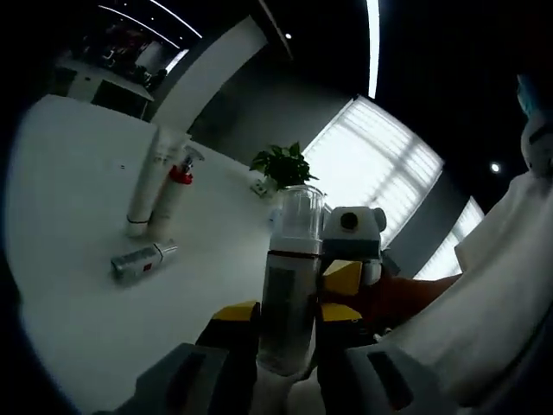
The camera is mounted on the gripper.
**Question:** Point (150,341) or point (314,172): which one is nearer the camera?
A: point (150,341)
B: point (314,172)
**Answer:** A

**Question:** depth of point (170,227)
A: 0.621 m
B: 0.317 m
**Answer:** B

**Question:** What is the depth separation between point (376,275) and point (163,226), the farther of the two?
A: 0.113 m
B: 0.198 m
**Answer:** A

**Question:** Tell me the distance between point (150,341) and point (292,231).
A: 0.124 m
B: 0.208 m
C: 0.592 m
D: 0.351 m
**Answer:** B

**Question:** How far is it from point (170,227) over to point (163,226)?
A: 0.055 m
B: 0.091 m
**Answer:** A

